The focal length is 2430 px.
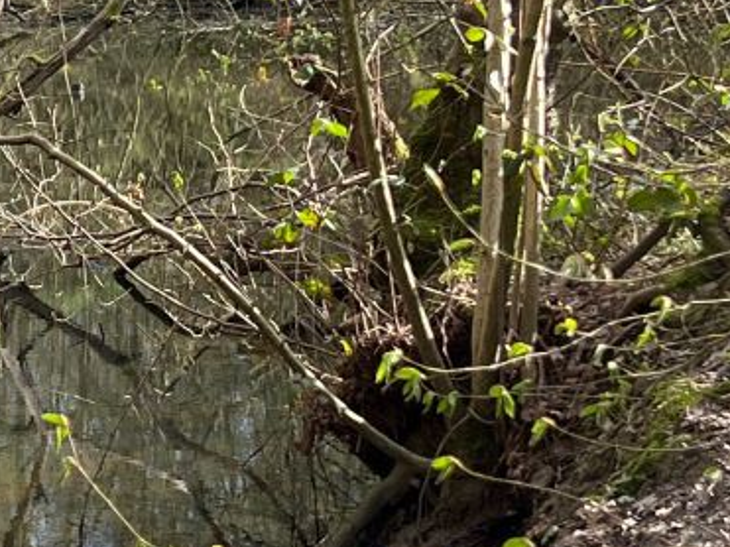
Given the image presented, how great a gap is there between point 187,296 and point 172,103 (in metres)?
4.85

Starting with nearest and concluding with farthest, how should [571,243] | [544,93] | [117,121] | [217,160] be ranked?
[544,93] → [571,243] → [217,160] → [117,121]

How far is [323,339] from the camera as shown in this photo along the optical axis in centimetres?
530

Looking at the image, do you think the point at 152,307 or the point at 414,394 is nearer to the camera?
the point at 414,394

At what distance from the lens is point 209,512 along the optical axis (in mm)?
6229

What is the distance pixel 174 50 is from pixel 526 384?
10.6 metres

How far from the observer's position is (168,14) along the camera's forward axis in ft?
39.4

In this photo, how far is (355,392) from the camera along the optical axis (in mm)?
5243

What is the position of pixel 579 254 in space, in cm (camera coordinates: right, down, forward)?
(41, -4, 478)

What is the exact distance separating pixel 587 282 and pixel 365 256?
1.62ft

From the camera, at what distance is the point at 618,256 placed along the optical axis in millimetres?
5196

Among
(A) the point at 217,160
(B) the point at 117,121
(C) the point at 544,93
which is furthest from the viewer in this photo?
(B) the point at 117,121

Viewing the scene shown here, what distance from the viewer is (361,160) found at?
16.6 feet

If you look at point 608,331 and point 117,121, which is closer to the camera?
point 608,331

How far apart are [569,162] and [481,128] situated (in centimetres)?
16

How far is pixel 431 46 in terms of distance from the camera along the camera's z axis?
700cm

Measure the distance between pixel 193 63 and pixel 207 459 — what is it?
812 centimetres

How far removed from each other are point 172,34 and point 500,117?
381 inches

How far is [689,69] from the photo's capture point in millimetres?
5428

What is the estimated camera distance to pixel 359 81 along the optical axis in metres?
4.57

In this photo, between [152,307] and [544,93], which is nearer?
[544,93]

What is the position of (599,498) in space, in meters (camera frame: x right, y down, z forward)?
(0.43, 0.43, 4.68)

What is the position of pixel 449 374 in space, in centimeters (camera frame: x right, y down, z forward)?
(16, 19, 472)
